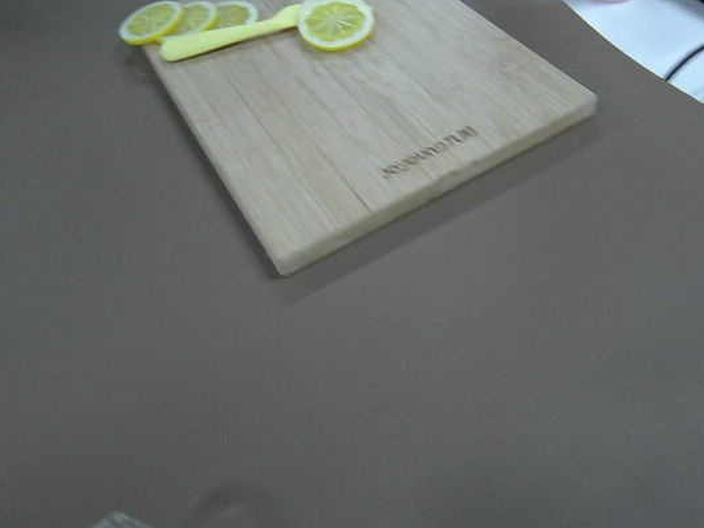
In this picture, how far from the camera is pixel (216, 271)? Roughly 0.378 m from the viewpoint.
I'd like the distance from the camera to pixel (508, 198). About 0.381 m.
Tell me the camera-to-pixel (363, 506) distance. Looks like 0.285 m.
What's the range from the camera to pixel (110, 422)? Around 0.328 m.
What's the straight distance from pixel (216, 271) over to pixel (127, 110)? Straight line: 0.193 m.
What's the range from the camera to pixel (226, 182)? 0.405 m or so.
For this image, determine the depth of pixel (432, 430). 0.301 m.
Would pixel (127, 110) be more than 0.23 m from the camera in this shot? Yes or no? yes
